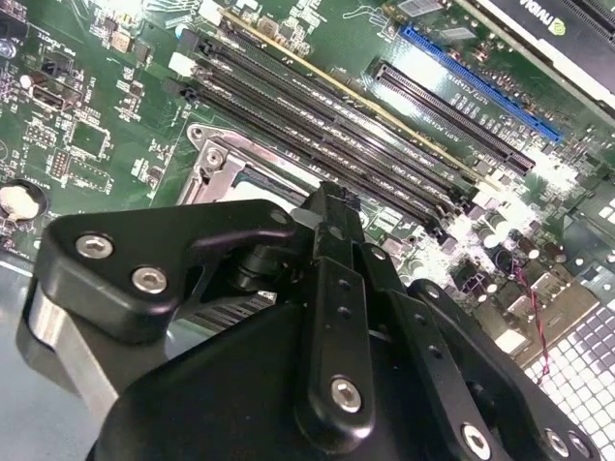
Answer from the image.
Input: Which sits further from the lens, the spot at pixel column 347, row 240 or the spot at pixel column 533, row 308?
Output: It would be the spot at pixel column 533, row 308.
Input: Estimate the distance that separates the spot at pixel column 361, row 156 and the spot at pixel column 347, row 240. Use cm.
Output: Looks like 8.0 cm.
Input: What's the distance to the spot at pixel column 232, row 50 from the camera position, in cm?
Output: Approximately 16.3 cm.
